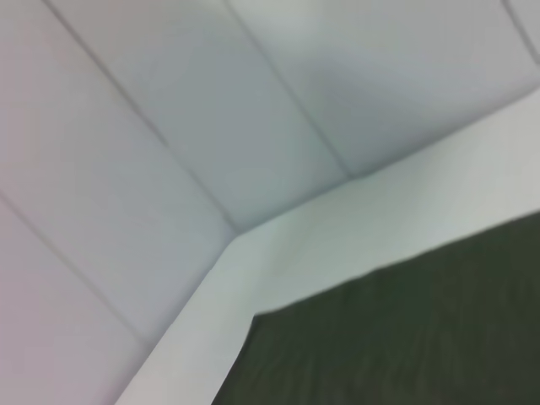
Along the camera's viewing axis, point (177, 250) is 47.4 in out.
The distance from the camera to point (268, 48) is 38.7 in.
Of point (456, 122) and point (515, 188), the more remote from the camera is point (456, 122).
Measured from the camera, point (413, 334) is 21.7 in away.
